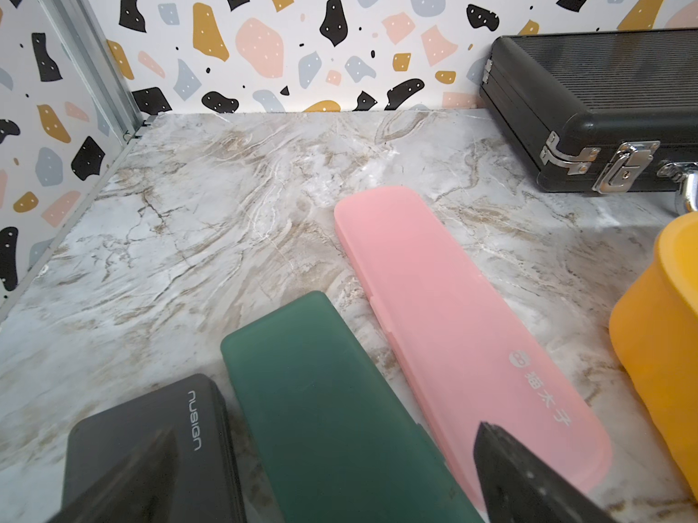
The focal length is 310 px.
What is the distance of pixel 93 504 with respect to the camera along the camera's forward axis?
0.060 meters

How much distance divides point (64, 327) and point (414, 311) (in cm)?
23.8

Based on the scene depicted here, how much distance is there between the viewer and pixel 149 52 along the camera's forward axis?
36.6cm

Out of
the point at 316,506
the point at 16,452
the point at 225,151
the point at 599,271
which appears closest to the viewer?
the point at 316,506

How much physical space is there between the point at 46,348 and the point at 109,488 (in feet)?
0.624

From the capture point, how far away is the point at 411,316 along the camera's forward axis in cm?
19.9

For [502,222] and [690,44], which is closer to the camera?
[502,222]

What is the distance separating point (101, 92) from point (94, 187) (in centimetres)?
15.7

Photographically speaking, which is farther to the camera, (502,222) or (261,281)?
(502,222)

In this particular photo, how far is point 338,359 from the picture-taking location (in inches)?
6.51

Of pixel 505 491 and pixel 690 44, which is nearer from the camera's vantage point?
pixel 505 491

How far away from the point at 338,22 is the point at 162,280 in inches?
13.01

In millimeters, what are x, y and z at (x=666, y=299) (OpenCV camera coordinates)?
(147, 17, 154)

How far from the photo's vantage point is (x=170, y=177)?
0.306 m

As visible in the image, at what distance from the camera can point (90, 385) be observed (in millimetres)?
173

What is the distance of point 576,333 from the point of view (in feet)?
0.678

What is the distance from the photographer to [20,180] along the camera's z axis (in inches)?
11.02

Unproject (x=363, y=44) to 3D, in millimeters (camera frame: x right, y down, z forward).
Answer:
(16, -244, 379)

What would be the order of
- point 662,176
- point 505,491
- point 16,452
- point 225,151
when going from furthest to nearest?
point 225,151 → point 662,176 → point 16,452 → point 505,491

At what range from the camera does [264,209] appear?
0.276 m

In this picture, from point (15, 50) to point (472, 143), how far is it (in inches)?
18.28

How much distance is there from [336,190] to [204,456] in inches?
8.86

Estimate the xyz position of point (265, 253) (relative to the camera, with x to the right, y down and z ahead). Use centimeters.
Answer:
(-6.8, -0.6, 24.3)
